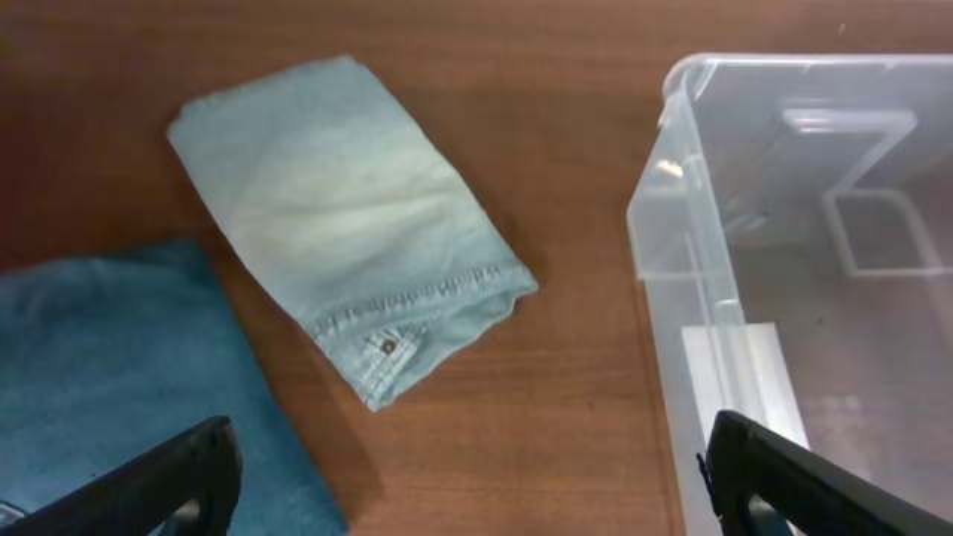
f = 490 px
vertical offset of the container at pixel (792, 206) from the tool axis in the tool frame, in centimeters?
down: 5.5 cm

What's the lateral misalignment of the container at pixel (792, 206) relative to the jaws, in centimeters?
right: 25.9 cm

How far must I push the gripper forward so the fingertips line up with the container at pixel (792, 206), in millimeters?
307 mm

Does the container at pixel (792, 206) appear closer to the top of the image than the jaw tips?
yes

